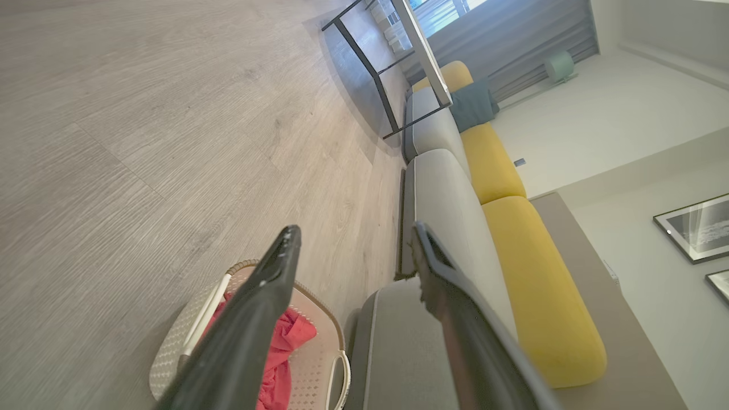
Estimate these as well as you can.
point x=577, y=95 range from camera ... 3.0 meters.
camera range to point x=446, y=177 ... 1.5 meters.
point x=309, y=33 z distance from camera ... 1.4 meters.
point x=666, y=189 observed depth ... 2.1 meters.
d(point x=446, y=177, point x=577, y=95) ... 2.6 meters.
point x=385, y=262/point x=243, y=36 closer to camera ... Point x=243, y=36.
